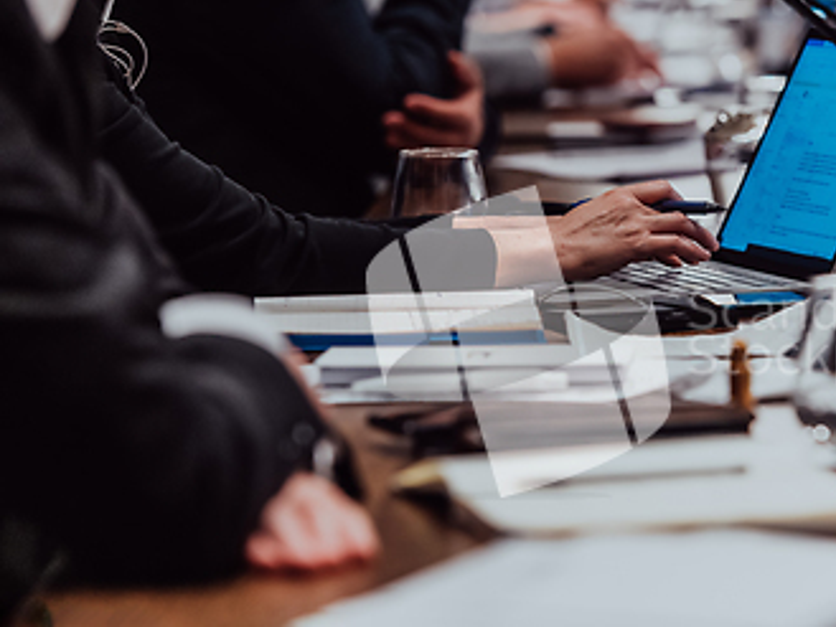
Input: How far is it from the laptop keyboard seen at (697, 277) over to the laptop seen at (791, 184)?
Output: about 0.4 feet
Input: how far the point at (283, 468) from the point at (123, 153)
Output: about 1.3 feet
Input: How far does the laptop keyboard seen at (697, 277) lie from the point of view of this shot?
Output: about 4.7 feet
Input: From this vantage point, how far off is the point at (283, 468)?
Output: about 3.3 feet
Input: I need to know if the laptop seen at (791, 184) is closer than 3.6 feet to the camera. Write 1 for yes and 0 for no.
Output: 0
